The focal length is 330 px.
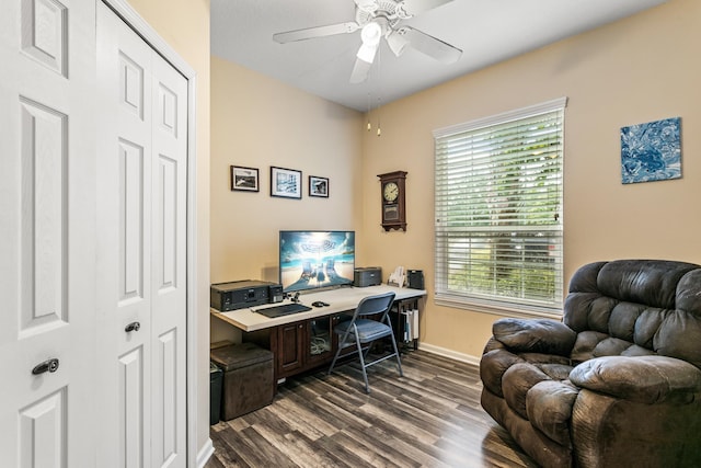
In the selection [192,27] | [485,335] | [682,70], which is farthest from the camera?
[485,335]

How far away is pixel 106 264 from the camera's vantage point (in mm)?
1175

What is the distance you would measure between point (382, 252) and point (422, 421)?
78.7 inches

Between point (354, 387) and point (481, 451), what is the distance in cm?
108

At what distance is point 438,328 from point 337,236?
1414 mm

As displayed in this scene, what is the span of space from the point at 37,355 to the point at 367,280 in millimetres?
2915

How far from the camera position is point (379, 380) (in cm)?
284

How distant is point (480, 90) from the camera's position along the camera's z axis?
10.2 feet

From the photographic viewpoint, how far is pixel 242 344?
2.62 meters

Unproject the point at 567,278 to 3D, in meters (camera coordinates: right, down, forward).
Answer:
(1.73, 0.36, 2.65)

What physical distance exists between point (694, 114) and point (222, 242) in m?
3.49

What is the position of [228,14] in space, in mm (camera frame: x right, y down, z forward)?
(-833, -1495, 2270)

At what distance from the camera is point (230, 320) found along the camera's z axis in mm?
2354

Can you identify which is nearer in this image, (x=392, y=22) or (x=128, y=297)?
(x=128, y=297)

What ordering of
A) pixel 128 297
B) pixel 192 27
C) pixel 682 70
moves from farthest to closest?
1. pixel 682 70
2. pixel 192 27
3. pixel 128 297

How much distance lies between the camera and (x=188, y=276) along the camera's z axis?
1728mm

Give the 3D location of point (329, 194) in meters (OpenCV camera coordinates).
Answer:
(-0.24, -0.44, 3.75)

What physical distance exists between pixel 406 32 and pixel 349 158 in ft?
6.83

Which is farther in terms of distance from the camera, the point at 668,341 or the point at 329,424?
the point at 329,424

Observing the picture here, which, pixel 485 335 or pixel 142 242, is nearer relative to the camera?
pixel 142 242

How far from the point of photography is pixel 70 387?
1005 mm

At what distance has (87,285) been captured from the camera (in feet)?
3.55

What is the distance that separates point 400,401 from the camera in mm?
2492
